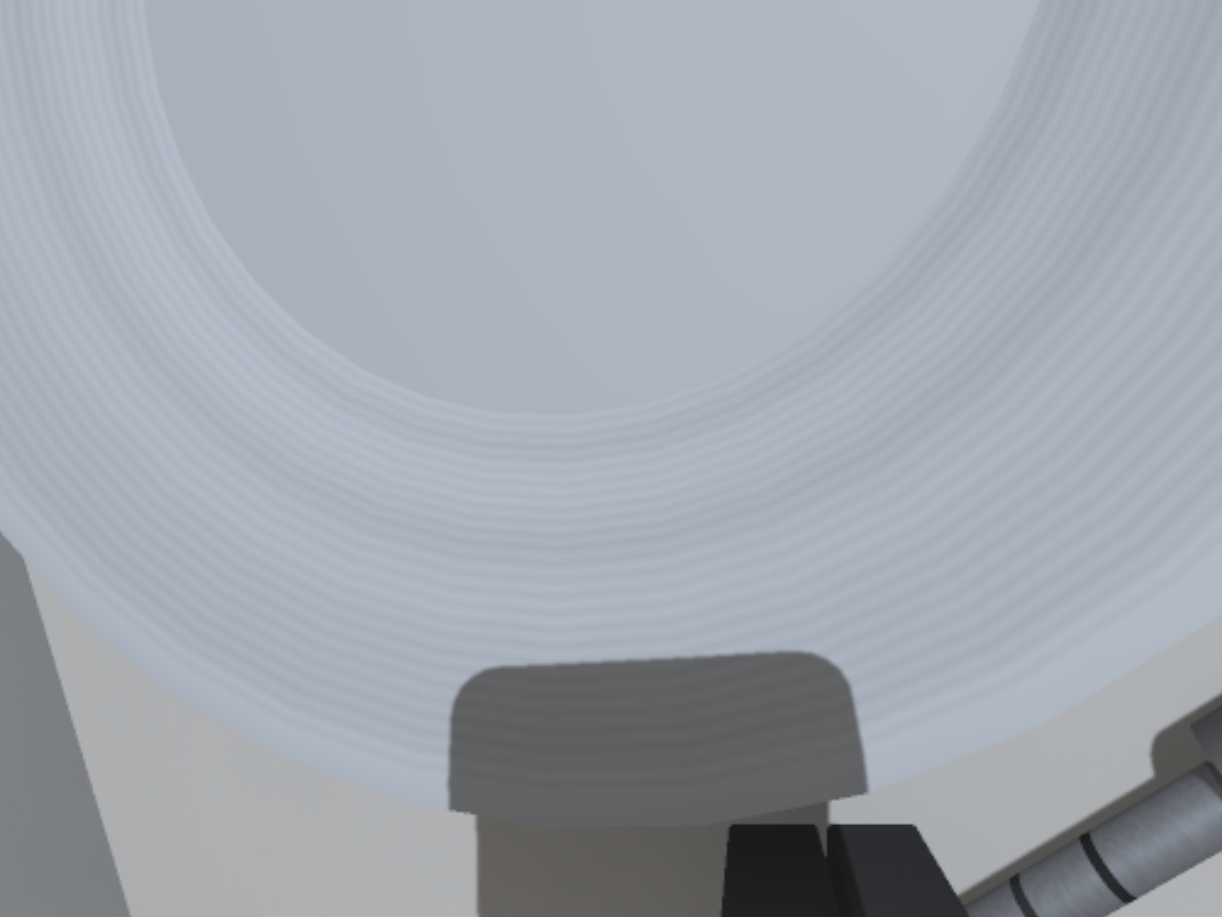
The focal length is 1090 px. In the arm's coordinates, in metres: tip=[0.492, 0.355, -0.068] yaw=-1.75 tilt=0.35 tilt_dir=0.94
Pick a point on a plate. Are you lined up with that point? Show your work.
Plate: at (689, 271)
Going straight down, the gripper lands at: (828, 881)
Error right in the image ≈ -0.013 m
Error up in the image ≈ 0.062 m
Image right, in the arm's axes = (cos(yaw), sin(yaw)) = (cos(-1.75), sin(-1.75)) = (-0.178, -0.984)
Image up, in the arm's axes = (-sin(yaw), cos(yaw)) = (0.984, -0.178)
Move = error right × image right + error up × image up = -0.013 × (-0.178, -0.984) + 0.062 × (0.984, -0.178) = (0.063, 0.002) m
Goal = tip + move = (0.492, 0.355) + (0.063, 0.002) = (0.555, 0.357) m
Distance to move = √(0.063² + 0.002²) = 0.063 m
Lined up (within 0.02 m)? 0.063 ≥ 0.02, so no
